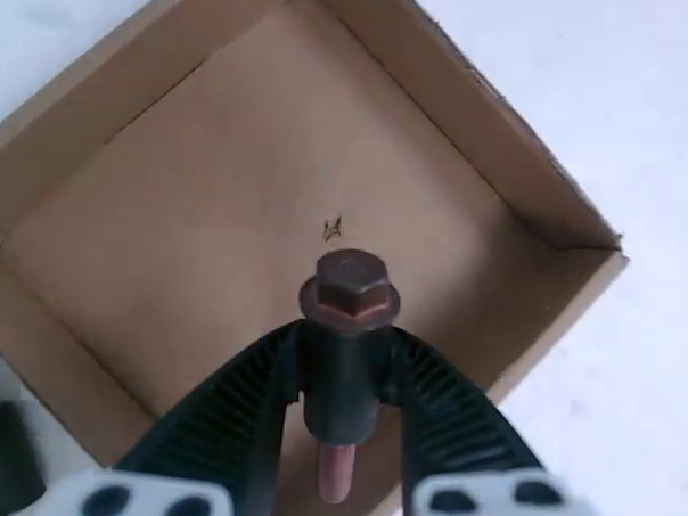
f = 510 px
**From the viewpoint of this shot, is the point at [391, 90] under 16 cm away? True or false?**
false

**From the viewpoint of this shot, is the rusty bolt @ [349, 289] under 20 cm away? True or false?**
true

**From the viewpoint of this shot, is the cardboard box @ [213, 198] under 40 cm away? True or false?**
true

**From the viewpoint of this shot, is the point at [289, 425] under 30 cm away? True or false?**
true

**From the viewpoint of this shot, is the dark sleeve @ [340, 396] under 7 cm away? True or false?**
false

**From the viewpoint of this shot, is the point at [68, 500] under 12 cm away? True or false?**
true

